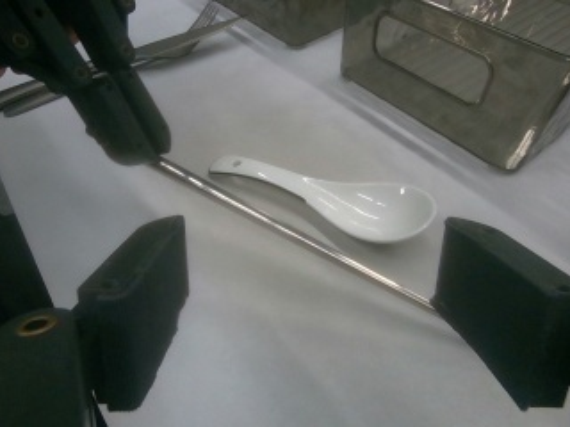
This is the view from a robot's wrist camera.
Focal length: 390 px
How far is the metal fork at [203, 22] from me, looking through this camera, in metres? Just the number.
0.367
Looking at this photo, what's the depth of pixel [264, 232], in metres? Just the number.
0.215
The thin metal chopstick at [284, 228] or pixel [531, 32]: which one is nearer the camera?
thin metal chopstick at [284, 228]
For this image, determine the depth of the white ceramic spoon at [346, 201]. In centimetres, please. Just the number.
21.9
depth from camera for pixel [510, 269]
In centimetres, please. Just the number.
7.7
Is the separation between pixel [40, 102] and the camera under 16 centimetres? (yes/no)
no
